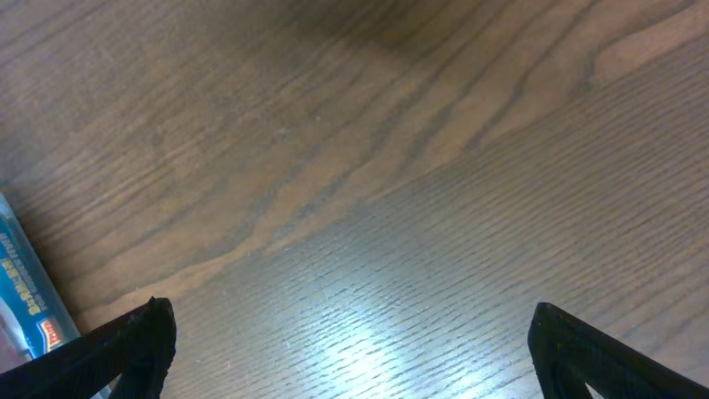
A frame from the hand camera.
Prompt: In the direction the gripper is pointing, how far off is the blue packet at (38, 327)?
A) 0.107m
B) 0.156m
C) 0.227m
Response: A

Prompt: How big is the sideways gap from the hand to the blue packet at (38, 327), and which way?
A) left by 0.209m
B) right by 0.209m
Response: A

